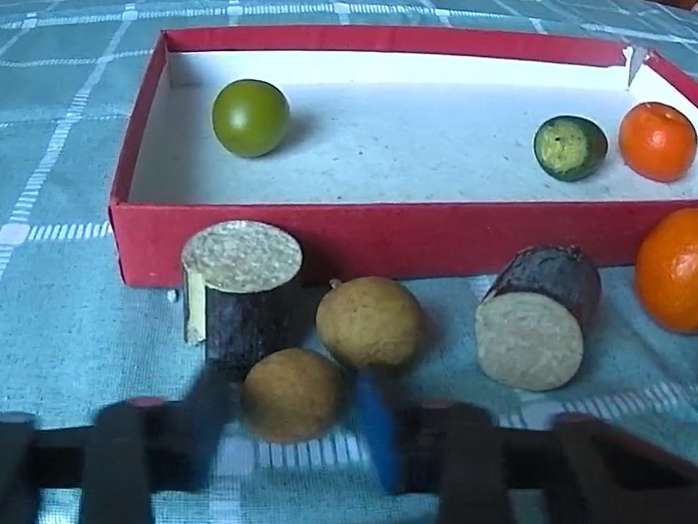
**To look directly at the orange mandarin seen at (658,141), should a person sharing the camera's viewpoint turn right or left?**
right

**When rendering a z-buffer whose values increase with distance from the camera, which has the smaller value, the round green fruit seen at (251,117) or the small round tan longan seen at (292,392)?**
the small round tan longan

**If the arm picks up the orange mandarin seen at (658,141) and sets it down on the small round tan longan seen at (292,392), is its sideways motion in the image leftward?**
yes

